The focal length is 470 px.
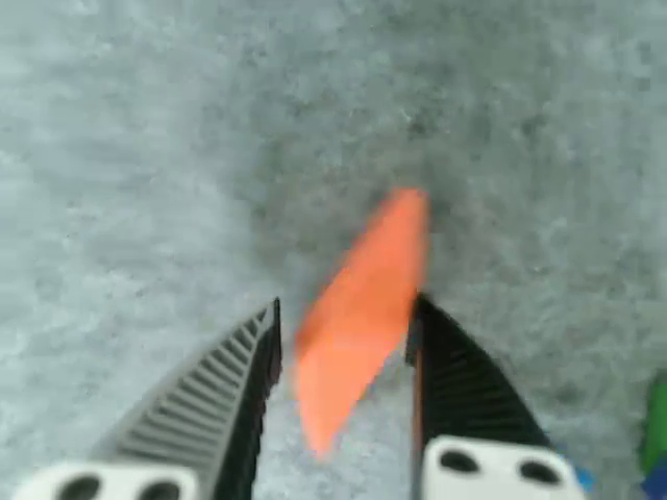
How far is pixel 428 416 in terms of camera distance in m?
0.084

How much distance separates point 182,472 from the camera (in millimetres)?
72

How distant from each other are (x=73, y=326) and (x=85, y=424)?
3.4 centimetres

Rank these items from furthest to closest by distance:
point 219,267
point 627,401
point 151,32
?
point 627,401 > point 219,267 > point 151,32

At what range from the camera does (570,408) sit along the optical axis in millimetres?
137

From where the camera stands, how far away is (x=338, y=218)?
110mm

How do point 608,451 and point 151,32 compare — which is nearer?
point 151,32

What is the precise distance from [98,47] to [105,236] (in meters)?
0.040

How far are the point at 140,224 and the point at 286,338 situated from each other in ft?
0.149

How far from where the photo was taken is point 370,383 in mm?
125

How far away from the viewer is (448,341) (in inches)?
4.06

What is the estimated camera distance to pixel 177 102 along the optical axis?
0.098m

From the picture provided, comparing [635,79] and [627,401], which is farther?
[627,401]

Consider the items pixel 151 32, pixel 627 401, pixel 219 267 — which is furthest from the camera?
pixel 627 401

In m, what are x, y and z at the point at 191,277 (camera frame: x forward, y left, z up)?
(0.114, 0.032, -0.008)

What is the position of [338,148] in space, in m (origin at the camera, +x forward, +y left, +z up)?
(0.104, -0.003, 0.021)

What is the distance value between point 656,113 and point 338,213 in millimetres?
73

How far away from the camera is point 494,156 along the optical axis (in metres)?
0.107

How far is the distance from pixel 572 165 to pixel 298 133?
0.205 feet

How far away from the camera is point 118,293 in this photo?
0.115 metres

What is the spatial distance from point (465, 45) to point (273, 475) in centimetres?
12.2

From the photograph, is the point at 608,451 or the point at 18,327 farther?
the point at 608,451

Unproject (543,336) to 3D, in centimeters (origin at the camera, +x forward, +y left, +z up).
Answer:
(12.6, -5.8, -2.4)
